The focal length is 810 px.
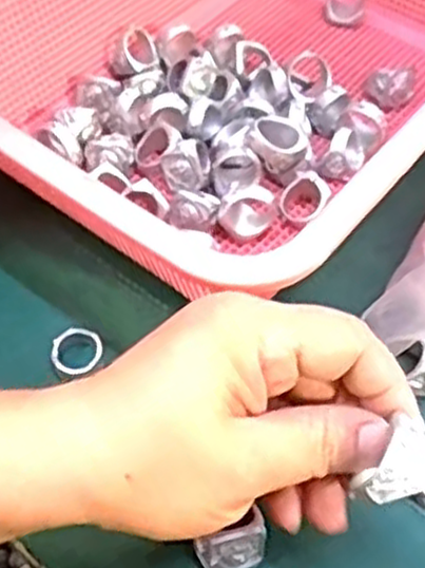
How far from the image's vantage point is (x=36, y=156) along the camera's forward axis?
31.2 cm

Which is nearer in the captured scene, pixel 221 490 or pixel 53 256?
pixel 221 490

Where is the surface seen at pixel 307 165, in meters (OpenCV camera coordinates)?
(0.047, -0.059, 0.402)

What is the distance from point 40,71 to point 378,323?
0.229 meters

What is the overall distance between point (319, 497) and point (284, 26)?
1.096 feet

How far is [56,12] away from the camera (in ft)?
1.375

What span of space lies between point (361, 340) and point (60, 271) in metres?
0.181

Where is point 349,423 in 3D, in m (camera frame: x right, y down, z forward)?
(0.042, 0.043, 0.249)

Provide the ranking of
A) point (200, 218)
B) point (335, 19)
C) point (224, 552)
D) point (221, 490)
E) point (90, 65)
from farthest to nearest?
point (335, 19) > point (90, 65) > point (200, 218) > point (224, 552) > point (221, 490)

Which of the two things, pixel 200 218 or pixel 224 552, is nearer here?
pixel 224 552

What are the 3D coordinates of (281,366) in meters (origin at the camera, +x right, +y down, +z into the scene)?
(0.021, 0.025, 0.243)

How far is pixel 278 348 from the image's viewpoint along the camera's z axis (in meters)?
0.238

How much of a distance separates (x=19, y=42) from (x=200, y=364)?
0.795 ft

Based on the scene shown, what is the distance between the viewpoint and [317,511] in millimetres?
264

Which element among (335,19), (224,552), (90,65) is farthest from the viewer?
(335,19)

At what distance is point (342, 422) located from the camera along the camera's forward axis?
248 millimetres

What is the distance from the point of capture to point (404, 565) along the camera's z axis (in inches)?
12.06

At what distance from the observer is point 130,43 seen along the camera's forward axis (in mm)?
455

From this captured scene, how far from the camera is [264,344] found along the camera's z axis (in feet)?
0.776

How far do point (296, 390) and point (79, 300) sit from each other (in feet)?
0.490

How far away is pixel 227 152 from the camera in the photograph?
39.6 centimetres

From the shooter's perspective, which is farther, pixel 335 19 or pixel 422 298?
pixel 335 19

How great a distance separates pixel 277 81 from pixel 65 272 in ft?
0.504
